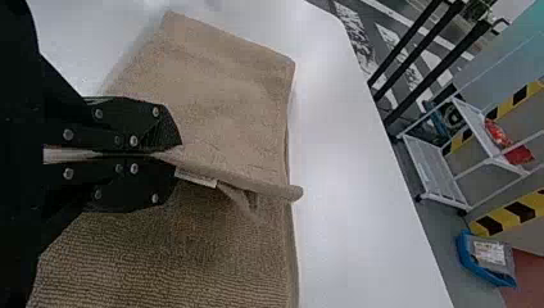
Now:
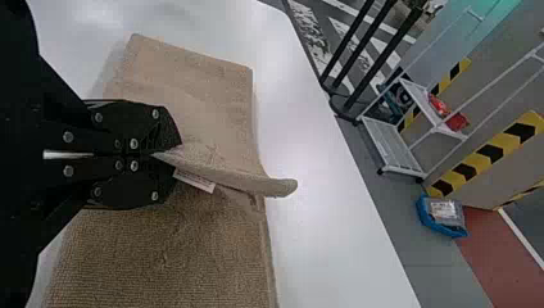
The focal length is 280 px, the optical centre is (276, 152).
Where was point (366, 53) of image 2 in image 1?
[414, 65]
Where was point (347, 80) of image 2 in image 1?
[390, 93]
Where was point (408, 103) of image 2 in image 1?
[457, 125]
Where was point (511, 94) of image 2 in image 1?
out of view
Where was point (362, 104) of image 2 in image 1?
[405, 121]
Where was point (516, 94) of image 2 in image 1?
out of view
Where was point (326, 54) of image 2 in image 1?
[370, 63]
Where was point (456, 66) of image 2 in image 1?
[522, 89]
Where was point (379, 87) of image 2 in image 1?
[425, 104]
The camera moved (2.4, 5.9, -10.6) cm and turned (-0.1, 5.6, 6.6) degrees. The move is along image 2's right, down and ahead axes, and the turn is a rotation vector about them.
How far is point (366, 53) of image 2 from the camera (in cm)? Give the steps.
Same point in image 1: (414, 65)
Lens distortion: small
Corrected for the turn = (414, 65) rotated by (0.1, -5.6, -6.6) degrees = (371, 55)
Parallax in x = 371 - 366 = 5 px, too small to triangulate
Depth ≈ 370.9 cm
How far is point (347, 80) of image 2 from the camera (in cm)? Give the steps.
Same point in image 1: (390, 93)
Lens distortion: small
Corrected for the turn = (390, 93) rotated by (0.1, -5.6, -6.6) degrees = (352, 84)
Parallax in x = 352 - 347 = 5 px, too small to triangulate
Depth ≈ 279.6 cm
